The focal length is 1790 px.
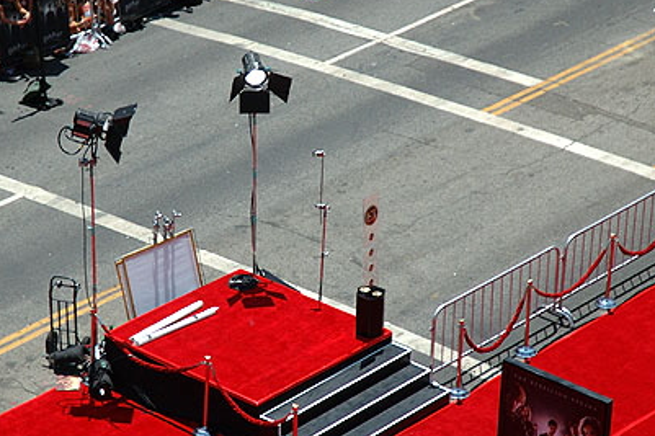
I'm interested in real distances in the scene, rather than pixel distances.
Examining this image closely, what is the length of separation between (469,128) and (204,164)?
13.1 feet

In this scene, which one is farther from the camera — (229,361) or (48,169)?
(48,169)

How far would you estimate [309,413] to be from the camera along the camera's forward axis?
19.0 meters

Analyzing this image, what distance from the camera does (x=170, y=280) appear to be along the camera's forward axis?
2114 centimetres

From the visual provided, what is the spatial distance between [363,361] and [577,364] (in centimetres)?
265

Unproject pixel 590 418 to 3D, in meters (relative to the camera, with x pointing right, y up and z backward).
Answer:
(2.34, -1.79, -16.07)

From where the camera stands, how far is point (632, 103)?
26.9 m

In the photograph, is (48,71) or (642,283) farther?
(48,71)

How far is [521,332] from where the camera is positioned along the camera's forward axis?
21512mm

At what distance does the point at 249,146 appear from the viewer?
25722 mm

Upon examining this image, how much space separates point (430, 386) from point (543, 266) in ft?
9.94

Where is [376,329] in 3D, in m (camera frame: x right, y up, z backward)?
(0.54, -1.23, -19.81)

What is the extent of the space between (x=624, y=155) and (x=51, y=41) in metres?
9.34

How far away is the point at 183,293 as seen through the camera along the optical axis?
2126 centimetres

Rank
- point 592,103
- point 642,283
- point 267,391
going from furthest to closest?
1. point 592,103
2. point 642,283
3. point 267,391

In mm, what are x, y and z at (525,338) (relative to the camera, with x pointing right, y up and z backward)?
(2320, -1418, -21154)

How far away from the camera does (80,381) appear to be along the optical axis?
20.4 meters

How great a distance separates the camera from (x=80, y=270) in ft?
73.8

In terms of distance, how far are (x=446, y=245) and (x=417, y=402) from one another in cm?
379

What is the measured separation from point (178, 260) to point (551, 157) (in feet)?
21.8

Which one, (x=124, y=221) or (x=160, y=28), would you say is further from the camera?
(x=160, y=28)

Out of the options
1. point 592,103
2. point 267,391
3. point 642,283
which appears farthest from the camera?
point 592,103

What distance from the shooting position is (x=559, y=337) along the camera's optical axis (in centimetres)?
2141
